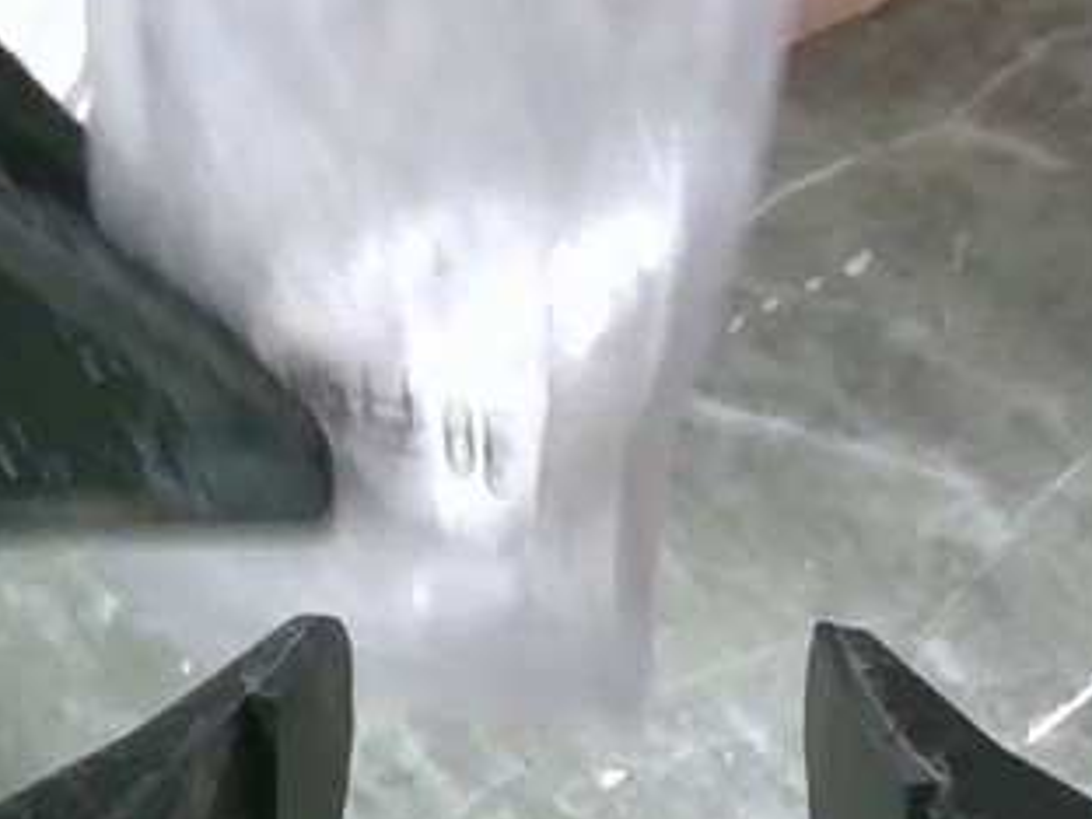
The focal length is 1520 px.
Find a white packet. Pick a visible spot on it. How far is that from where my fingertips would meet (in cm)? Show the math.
Where the fingertips would meet: at (577, 656), depth ~ 14.9 cm
White packet: at (439, 36), depth ~ 12.4 cm
Ahead = object depth - fingertip depth = 12.4 - 14.9 = -2.5 cm
Right of the fingertips ~ -1.0 cm
Down from the fingertips ~ -5.4 cm
Straight-line distance = sqrt(ahead**2 + right**2 + down**2) = sqrt((-2.5)**2 + (-1.0)**2 + (-5.4)**2) = 6.0 cm
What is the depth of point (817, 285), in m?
0.334
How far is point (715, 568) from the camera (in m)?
0.338
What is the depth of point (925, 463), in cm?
31.8
